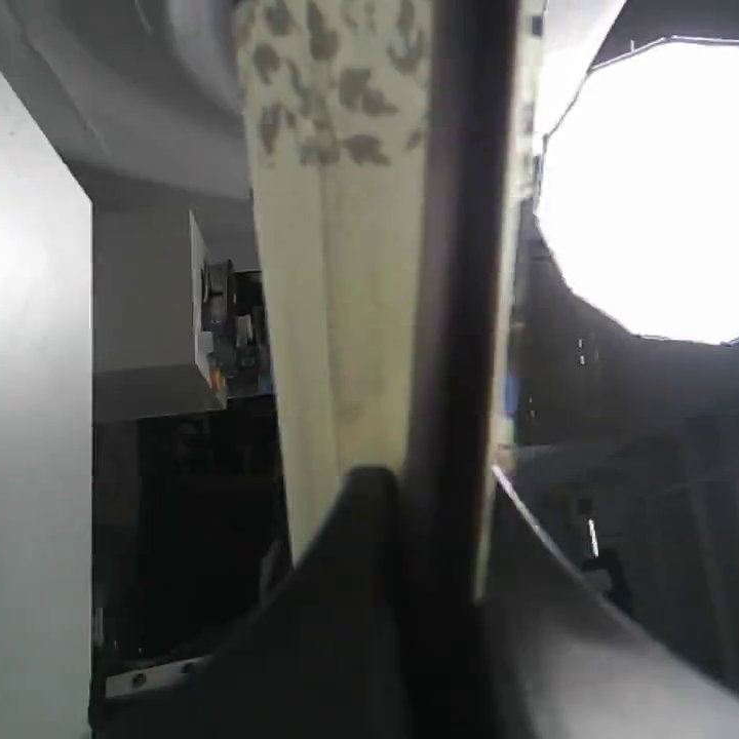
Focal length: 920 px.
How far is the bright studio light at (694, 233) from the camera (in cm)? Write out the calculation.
Physical span ≈ 99.3 cm
Edges: (684, 339), (713, 44)
Apparent span = √((713 − 684)² + (339 − 44)²) = 296 px
Distance = focal length × physical span / apparent span = 920 × 99.3 / 296 = 308.6 cm
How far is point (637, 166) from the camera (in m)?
3.088
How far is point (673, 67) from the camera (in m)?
3.013
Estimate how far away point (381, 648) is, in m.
0.075
